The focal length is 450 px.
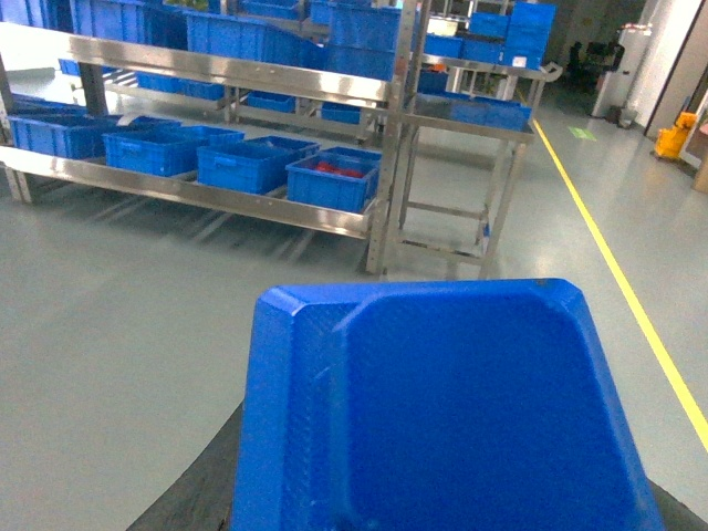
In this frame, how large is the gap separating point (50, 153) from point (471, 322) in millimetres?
2592

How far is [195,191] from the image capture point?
6.624ft

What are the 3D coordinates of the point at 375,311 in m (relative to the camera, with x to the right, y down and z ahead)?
(0.002, 0.005, 0.060)

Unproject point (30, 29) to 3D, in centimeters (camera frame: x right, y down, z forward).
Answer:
(-134.2, -100.0, 180.3)

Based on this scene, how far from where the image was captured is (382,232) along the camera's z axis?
2093 millimetres

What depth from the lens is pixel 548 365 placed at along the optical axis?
6.2 cm

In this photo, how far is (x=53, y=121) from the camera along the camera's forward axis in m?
2.16

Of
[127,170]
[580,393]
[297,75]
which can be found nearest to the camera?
[580,393]

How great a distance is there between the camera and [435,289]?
2.43 inches

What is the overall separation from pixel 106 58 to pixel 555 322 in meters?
2.20

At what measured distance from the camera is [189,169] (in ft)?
7.26

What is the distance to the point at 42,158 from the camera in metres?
2.10

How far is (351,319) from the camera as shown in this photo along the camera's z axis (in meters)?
0.06

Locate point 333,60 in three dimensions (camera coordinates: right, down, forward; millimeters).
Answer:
(-141, -1021, 2100)

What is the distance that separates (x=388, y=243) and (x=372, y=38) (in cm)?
94.3

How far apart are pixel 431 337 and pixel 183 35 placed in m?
2.31

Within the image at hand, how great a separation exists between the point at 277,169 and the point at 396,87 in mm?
727

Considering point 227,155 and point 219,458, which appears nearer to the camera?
point 219,458

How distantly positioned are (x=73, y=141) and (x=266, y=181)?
35.71 inches

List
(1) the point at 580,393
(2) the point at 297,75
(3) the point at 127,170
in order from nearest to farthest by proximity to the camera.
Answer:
(1) the point at 580,393 < (2) the point at 297,75 < (3) the point at 127,170

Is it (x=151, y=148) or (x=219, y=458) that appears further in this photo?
(x=151, y=148)

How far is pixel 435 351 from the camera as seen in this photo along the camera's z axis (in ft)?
0.20

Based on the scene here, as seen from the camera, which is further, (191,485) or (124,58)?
(124,58)
